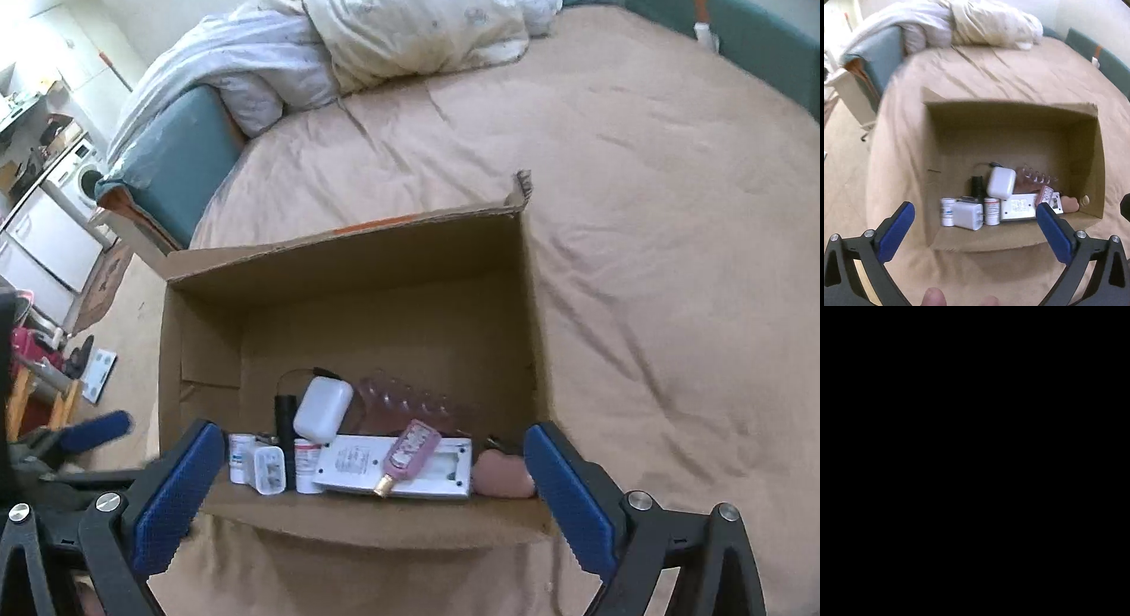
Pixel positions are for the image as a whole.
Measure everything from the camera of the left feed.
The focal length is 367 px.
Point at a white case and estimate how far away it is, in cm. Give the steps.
Pixel: (324, 409)
Edges: (309, 440), (336, 377)
Apparent size = sqrt((336 - 309)**2 + (440 - 377)**2) = 69 px
True size ~ 5.5 cm
Depth = focal length * true size / apparent size = 367 * 5.5 / 69 = 29.3 cm
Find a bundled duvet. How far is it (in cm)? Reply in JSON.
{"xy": [415, 27], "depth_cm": 61.2}
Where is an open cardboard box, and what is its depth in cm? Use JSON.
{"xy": [356, 289], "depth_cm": 31.4}
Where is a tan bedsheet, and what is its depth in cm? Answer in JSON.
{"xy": [648, 205], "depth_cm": 31.7}
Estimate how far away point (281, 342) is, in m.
0.342
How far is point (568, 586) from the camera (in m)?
0.178
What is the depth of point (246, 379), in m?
0.346
